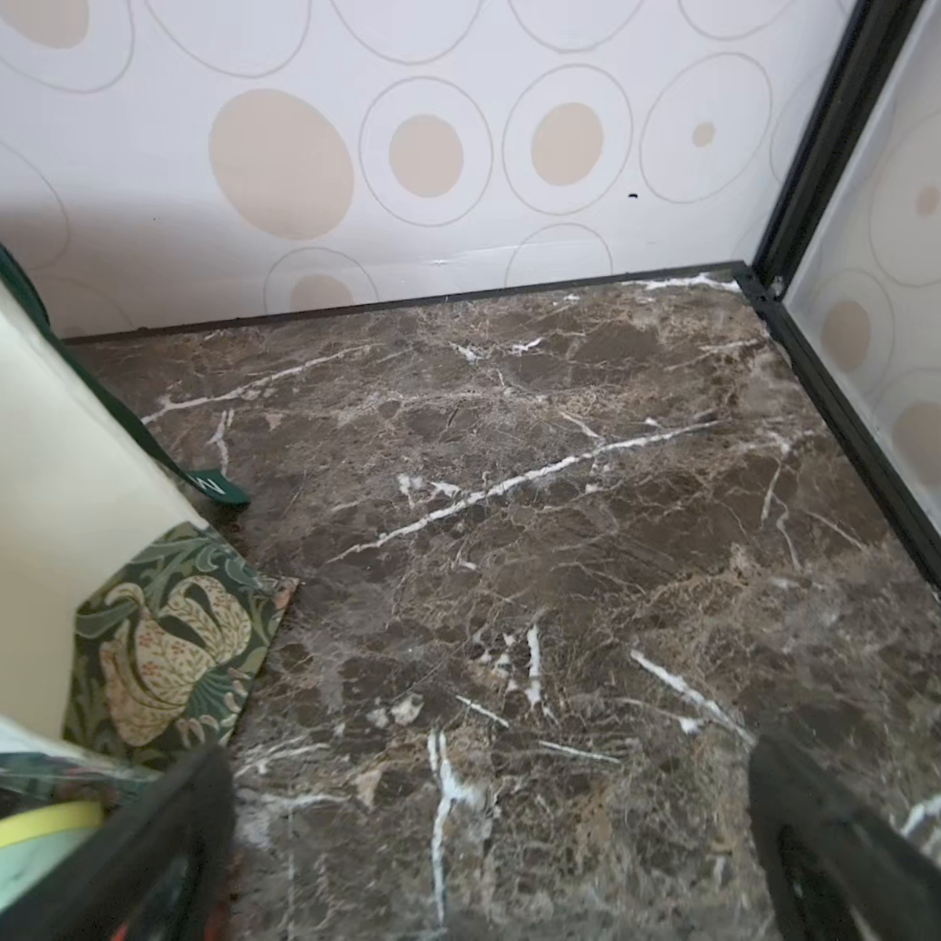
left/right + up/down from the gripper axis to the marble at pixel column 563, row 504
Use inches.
Right by 1.8in / down by 3.3in.
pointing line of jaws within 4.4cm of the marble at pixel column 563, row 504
No.
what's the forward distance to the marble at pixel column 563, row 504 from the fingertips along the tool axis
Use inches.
Around 9.2in.
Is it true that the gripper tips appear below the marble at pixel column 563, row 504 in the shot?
Yes.
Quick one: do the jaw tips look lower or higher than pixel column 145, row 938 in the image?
Higher.
